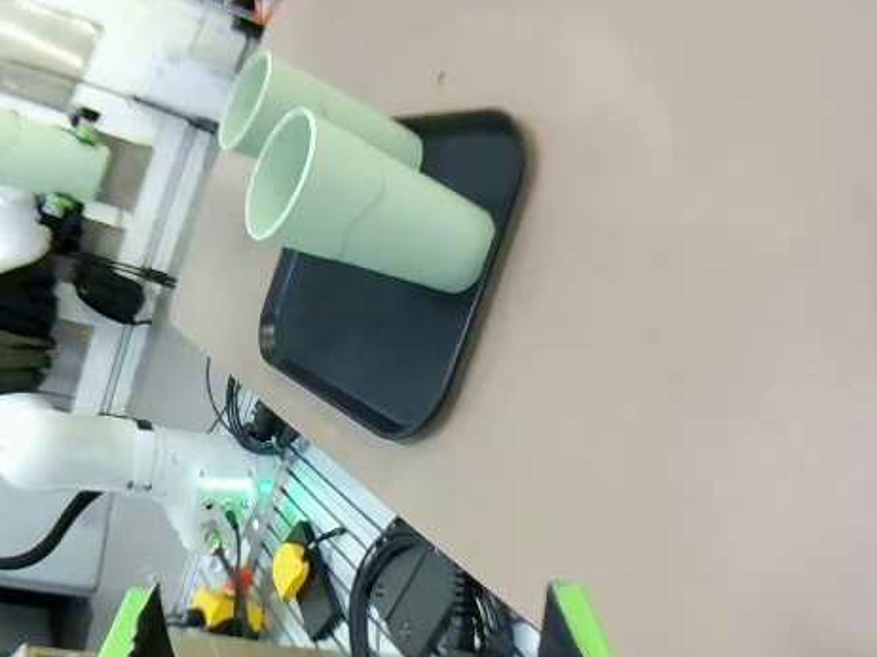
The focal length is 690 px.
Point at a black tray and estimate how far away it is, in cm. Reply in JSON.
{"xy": [374, 342], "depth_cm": 57.4}
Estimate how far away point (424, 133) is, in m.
0.568
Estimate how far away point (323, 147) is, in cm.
38.0
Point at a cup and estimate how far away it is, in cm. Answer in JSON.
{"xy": [331, 198], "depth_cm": 39.1}
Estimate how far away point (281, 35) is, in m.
0.954
